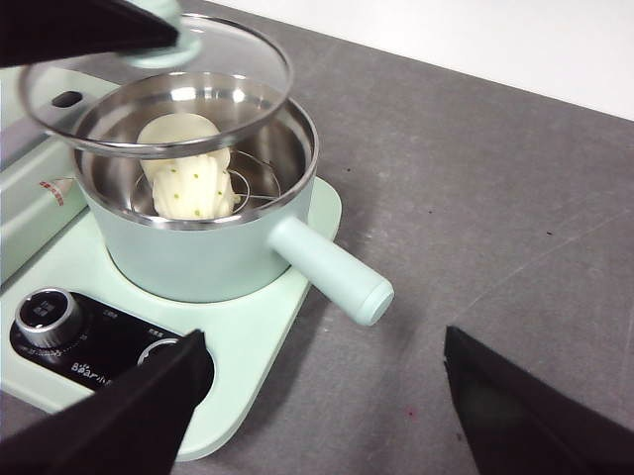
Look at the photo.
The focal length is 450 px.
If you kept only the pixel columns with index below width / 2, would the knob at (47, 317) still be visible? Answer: yes
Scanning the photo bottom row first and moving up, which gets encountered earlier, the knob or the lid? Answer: the knob
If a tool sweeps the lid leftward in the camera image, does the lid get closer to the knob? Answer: yes
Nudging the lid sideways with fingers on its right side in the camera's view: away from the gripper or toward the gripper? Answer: away from the gripper
